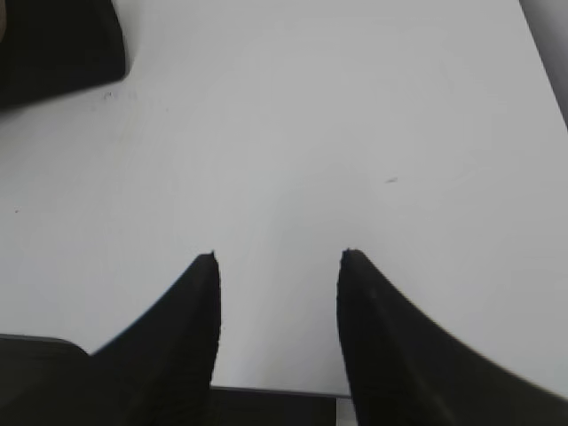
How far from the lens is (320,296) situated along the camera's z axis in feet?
1.050

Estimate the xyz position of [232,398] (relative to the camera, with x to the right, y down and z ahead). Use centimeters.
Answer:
(-3.5, 13.2, 28.7)

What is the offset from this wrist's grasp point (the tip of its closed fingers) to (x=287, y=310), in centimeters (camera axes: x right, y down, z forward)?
(0.2, 5.6, 19.4)

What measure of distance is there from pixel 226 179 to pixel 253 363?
0.152 m

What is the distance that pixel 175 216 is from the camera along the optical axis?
0.356 metres

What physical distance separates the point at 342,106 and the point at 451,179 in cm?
12.0

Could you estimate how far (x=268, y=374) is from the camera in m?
0.294

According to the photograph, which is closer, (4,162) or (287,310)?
(287,310)

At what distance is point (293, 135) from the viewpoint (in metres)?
0.396

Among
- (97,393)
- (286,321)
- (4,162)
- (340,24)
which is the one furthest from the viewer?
(340,24)

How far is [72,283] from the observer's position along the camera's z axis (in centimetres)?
32.8

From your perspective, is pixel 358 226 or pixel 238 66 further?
pixel 238 66

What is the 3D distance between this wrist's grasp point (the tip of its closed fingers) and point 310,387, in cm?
19.6

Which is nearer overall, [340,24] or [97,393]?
[97,393]

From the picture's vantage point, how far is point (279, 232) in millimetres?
347

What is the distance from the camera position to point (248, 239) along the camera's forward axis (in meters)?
0.345

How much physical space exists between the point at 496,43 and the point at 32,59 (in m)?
0.448

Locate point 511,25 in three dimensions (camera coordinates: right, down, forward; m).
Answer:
(0.241, -0.183, 0.469)

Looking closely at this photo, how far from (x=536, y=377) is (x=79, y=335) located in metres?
0.313

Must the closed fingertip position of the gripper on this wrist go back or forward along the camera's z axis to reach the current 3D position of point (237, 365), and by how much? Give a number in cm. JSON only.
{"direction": "forward", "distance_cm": 17.6}

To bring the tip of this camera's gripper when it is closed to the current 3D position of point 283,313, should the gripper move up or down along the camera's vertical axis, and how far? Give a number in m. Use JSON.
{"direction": "down", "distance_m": 0.059}

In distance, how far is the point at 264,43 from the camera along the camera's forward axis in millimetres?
457

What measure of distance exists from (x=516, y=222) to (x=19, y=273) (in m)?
0.387

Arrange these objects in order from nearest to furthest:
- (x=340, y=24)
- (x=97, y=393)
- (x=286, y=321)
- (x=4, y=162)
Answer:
(x=97, y=393), (x=286, y=321), (x=4, y=162), (x=340, y=24)

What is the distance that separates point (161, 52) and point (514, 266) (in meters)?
0.380

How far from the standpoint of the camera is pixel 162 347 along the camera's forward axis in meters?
0.074

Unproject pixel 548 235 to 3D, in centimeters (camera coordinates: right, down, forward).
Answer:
(20.4, 3.0, 34.2)
